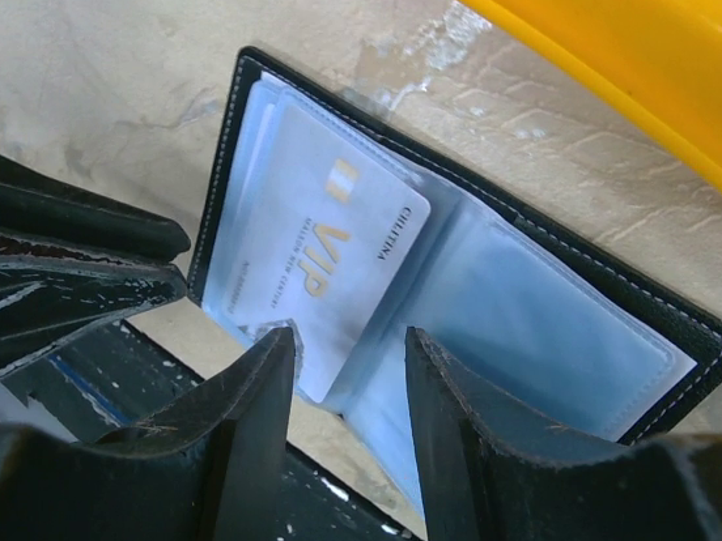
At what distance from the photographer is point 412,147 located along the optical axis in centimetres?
14.2

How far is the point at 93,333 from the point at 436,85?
0.755 feet

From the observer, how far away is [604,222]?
12.4cm

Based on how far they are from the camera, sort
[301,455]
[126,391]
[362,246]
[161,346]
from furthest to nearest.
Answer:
[126,391] > [161,346] > [301,455] > [362,246]

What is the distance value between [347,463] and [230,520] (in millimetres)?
131

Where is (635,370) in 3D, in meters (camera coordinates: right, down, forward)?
(0.065, 0.024, 0.122)

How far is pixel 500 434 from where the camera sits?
74 mm

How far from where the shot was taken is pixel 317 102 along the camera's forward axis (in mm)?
149

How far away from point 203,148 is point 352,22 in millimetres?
76

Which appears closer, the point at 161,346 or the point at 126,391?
the point at 161,346

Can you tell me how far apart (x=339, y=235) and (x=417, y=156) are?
3.3 centimetres

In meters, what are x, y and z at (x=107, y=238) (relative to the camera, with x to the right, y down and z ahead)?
(-0.075, -0.009, 0.150)

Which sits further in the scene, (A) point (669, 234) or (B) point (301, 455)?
(B) point (301, 455)

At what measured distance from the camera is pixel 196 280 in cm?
20.4

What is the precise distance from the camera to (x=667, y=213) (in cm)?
11.6

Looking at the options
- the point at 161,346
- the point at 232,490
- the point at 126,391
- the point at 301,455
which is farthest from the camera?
the point at 126,391

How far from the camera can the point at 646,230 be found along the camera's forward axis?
119mm

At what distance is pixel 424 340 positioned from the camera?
0.431ft

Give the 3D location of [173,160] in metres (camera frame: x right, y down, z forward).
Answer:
(-0.074, -0.043, 0.201)

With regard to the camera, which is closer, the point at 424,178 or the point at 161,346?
the point at 424,178

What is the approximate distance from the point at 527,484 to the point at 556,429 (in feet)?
0.115

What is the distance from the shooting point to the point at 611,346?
0.124 m

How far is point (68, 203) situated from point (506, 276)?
0.120 meters
